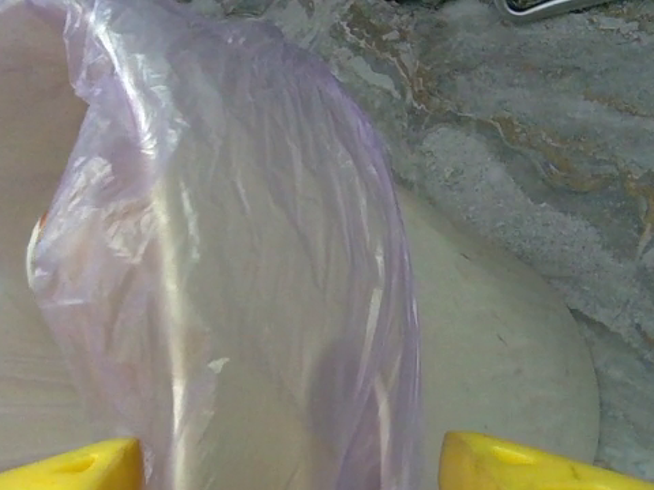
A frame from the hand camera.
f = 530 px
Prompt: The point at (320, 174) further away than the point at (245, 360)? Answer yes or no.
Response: Yes

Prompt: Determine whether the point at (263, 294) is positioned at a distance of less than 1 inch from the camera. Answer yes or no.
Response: No

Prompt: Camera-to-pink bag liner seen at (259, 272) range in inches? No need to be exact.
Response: 3 inches

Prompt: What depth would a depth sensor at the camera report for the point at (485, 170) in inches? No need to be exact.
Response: 15 inches

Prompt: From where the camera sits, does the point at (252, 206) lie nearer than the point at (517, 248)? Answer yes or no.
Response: Yes

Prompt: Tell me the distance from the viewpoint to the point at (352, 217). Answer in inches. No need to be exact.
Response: 4 inches

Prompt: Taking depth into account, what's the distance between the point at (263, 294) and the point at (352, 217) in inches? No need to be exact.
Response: 1 inch

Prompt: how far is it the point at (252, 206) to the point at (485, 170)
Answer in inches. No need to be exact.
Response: 12 inches

